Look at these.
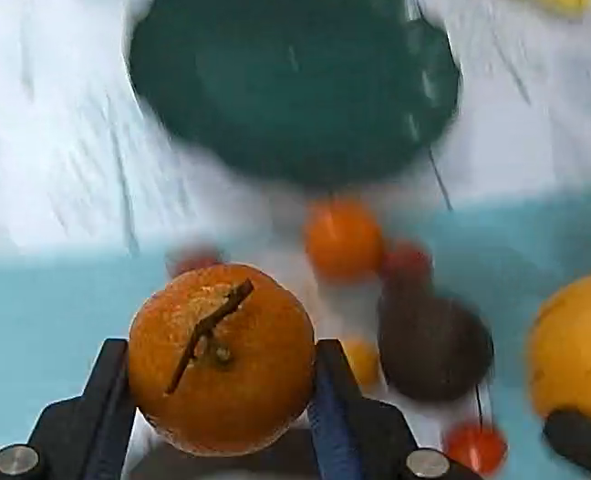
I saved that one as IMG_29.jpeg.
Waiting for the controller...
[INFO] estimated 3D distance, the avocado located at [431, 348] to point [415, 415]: 6 cm
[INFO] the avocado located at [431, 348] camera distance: 27 cm
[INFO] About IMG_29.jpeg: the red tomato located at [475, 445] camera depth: 28 cm
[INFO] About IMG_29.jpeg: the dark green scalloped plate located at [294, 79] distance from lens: 39 cm
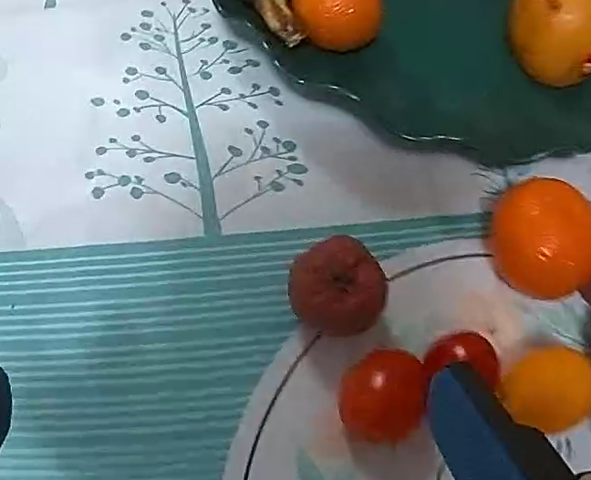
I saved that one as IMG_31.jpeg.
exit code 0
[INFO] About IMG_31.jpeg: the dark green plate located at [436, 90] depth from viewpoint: 24 cm
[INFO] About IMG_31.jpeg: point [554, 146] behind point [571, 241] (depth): 3 cm
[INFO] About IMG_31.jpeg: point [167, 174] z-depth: 21 cm
